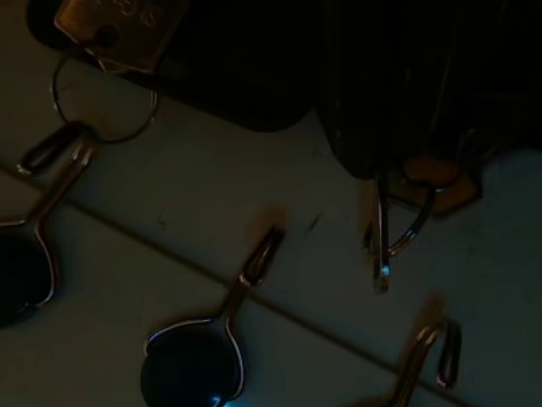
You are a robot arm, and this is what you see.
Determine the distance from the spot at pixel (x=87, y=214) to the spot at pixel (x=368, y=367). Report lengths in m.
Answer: 0.075
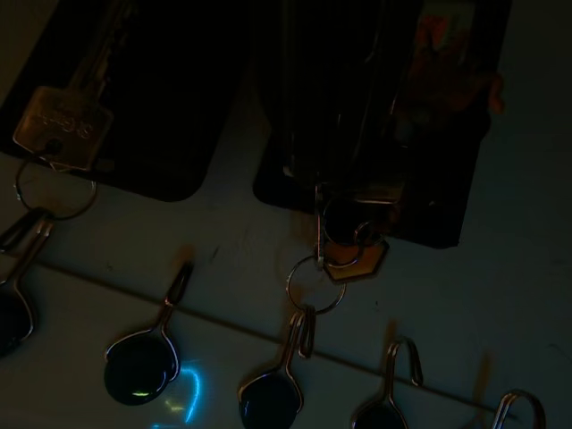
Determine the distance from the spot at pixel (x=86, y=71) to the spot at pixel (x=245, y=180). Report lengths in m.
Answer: 0.064
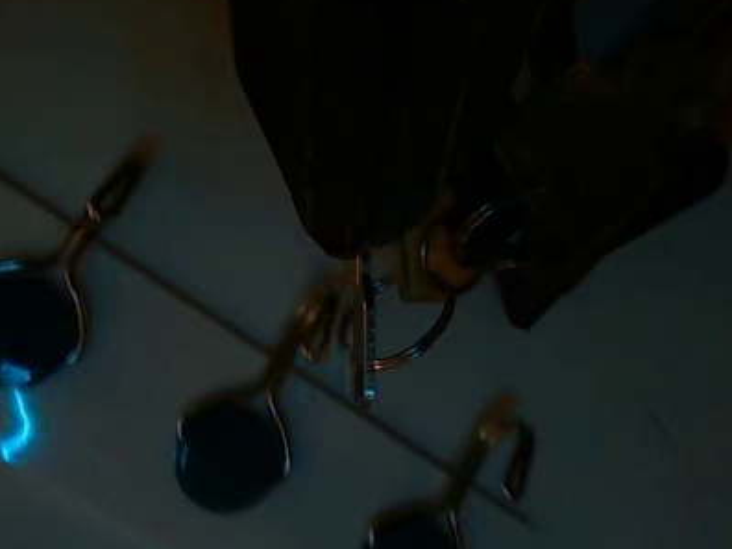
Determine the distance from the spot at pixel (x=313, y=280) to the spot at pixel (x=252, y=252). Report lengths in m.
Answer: 0.013
